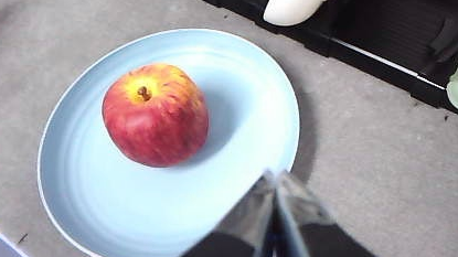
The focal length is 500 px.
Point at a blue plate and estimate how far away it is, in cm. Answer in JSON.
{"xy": [130, 213], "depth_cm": 35.8}
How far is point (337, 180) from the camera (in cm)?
36.5
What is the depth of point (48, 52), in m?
0.462
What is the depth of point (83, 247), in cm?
33.2
